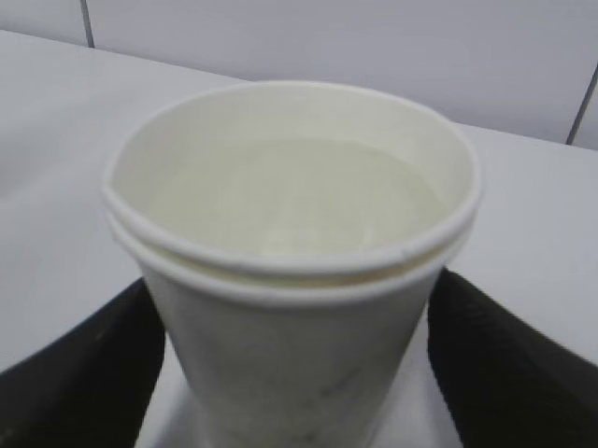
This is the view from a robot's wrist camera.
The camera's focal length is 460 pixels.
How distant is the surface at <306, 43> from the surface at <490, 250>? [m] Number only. 0.224
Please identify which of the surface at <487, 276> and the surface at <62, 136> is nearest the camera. surface at <487, 276>
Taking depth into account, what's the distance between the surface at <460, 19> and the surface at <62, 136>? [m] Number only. 0.263
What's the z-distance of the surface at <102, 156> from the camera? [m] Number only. 0.264
